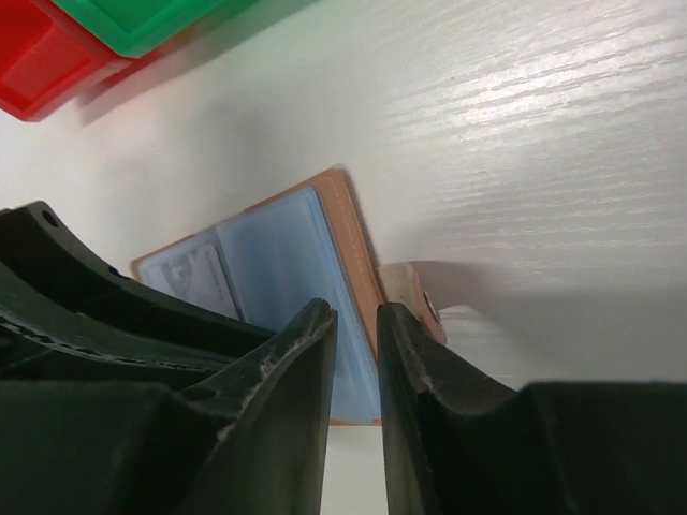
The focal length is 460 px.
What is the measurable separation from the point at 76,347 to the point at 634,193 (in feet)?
0.532

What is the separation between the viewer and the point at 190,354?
162mm

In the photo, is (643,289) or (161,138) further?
(161,138)

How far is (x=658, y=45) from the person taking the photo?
0.108 metres

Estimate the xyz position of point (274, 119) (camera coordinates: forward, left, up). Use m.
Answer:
(0.193, 0.028, 0.057)

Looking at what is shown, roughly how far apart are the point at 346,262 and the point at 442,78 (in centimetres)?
7.6

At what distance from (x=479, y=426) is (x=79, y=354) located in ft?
0.442

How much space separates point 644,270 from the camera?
0.121m

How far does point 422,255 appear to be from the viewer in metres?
0.163

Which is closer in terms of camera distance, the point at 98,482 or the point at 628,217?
the point at 98,482

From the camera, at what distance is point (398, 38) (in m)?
0.150

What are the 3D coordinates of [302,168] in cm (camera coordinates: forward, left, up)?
(18.9, 1.7, 3.6)

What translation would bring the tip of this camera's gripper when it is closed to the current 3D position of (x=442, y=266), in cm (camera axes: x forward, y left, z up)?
(1.0, -3.1, 1.4)

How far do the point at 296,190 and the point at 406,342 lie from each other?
106 mm

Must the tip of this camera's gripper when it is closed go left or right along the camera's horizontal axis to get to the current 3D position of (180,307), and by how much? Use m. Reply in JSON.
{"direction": "left", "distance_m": 0.070}

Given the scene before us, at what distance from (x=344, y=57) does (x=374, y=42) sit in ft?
0.045

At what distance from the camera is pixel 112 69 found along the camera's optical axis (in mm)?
210

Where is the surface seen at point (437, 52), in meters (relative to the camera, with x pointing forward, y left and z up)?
(0.143, -0.030, 0.064)

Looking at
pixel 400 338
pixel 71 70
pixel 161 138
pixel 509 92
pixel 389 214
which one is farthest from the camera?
pixel 161 138

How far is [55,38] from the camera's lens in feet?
0.666

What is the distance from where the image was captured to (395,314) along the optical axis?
0.409ft

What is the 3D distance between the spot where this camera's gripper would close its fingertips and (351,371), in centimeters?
4.9

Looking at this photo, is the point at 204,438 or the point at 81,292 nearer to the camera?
the point at 204,438

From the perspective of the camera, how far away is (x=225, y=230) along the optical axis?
0.224m

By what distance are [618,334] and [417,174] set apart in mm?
79

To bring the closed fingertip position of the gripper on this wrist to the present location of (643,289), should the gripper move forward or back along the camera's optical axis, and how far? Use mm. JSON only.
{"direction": "back", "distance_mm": 28}

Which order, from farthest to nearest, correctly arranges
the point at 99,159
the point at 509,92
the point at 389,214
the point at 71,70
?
the point at 99,159 > the point at 71,70 > the point at 389,214 > the point at 509,92
